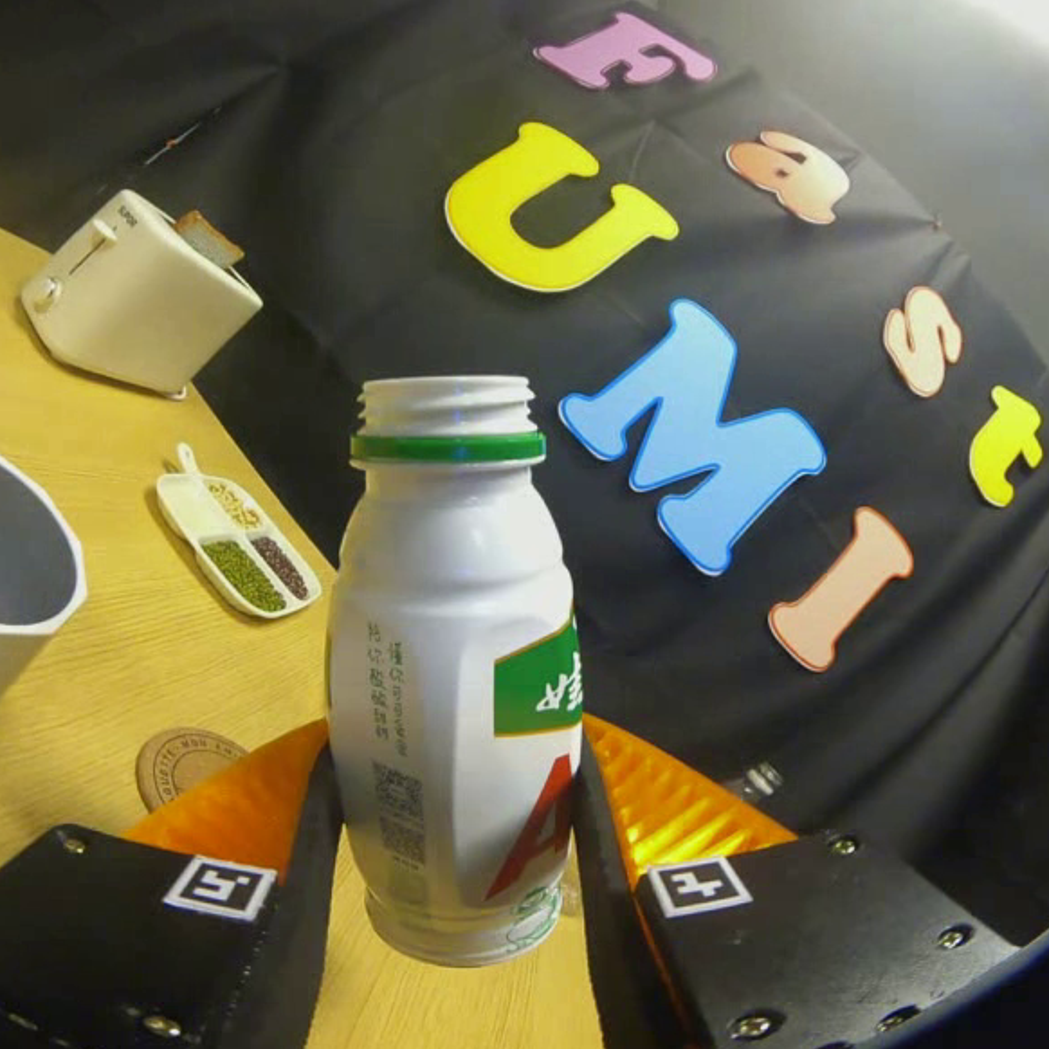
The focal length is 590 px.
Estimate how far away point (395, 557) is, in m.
0.10
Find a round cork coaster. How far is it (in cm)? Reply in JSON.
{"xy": [184, 754], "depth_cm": 24.5}
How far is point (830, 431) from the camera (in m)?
0.71
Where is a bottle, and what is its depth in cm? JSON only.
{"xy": [447, 642], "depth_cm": 9.4}
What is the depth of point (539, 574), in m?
0.10
